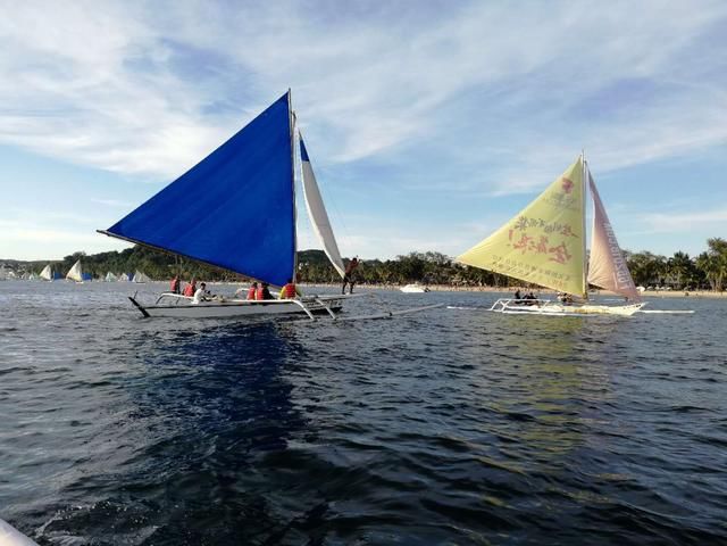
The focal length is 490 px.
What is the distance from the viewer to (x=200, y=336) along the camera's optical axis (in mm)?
24656

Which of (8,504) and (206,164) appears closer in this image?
(8,504)

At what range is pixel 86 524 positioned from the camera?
562cm

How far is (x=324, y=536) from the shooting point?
5.52 meters

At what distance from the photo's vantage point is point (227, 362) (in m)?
17.2

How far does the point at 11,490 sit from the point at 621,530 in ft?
25.4

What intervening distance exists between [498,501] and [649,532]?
5.69ft

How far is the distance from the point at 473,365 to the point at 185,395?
9.96 m

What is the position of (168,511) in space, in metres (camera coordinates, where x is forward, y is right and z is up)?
(6.04, -2.40, -2.93)

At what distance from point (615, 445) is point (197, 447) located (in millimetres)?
7417

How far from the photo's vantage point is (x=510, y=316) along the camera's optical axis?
42656 mm

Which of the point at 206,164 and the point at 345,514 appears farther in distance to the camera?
the point at 206,164

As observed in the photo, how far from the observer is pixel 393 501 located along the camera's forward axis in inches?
255

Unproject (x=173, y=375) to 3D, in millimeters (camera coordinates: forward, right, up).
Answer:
(14812, -5745, -3104)

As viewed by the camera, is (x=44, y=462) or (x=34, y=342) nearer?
(x=44, y=462)

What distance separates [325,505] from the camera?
6.32 metres

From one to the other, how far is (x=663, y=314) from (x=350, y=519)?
57506 millimetres

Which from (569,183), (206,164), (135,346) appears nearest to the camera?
(135,346)

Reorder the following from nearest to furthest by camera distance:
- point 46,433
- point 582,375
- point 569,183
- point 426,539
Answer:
point 426,539 < point 46,433 < point 582,375 < point 569,183

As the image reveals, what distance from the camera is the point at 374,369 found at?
655 inches

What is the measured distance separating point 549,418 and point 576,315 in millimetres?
32077

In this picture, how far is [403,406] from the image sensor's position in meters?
11.5

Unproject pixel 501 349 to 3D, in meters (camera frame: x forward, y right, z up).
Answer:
(21.86, 6.15, -3.42)
